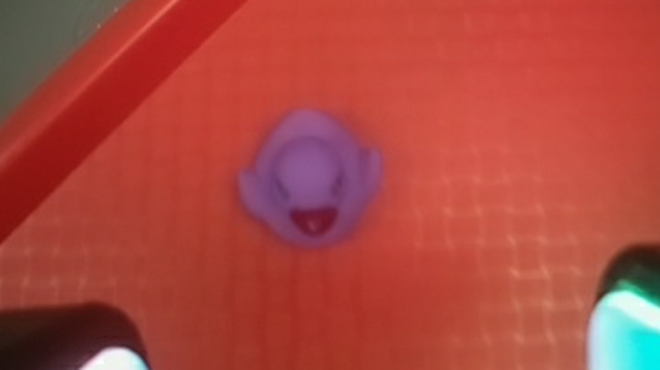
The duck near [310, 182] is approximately 0.031 m in width.
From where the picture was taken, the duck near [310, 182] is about 0.140 m away.
